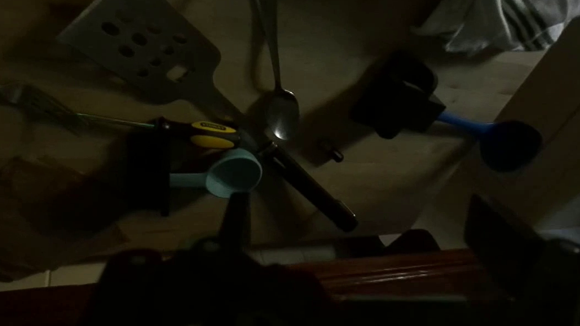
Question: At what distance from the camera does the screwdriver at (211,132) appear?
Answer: Roughly 449 millimeters from the viewpoint.

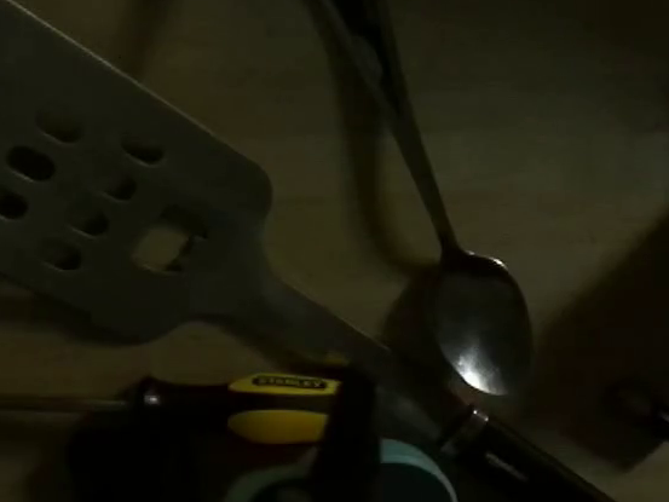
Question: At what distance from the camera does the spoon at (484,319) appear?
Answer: Roughly 367 millimeters from the viewpoint.

